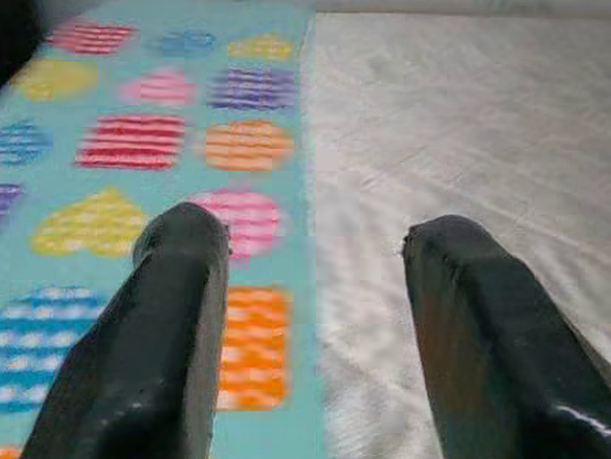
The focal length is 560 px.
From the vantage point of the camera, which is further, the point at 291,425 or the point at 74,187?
the point at 74,187

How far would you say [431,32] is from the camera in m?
1.098

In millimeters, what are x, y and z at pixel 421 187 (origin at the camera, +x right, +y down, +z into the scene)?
(143, -51, 698)

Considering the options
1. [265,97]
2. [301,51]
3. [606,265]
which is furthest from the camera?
[301,51]

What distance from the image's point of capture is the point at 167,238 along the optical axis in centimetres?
8.1

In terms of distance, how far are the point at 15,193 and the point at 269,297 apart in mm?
355

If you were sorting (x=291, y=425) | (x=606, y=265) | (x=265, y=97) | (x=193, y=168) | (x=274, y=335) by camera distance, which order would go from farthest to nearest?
(x=265, y=97) > (x=193, y=168) > (x=606, y=265) > (x=274, y=335) > (x=291, y=425)

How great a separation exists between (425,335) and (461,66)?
0.960 m

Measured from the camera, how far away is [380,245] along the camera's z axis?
0.615 metres

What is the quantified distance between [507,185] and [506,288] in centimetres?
67.5

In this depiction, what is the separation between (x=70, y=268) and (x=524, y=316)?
22.49 inches

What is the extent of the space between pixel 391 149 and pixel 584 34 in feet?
2.015

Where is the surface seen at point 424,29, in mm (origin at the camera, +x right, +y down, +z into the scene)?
(235, -397, 1111)

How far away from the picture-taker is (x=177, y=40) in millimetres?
1004

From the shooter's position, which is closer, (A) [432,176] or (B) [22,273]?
(B) [22,273]

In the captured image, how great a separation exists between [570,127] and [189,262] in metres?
0.861

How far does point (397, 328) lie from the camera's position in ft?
1.726

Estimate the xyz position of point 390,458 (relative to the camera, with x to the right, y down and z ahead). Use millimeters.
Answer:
(63, 172, 430)

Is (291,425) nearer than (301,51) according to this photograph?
Yes

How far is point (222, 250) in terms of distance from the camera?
3.51 inches

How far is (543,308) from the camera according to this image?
7.1cm

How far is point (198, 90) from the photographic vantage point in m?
0.870

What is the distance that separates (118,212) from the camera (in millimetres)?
643
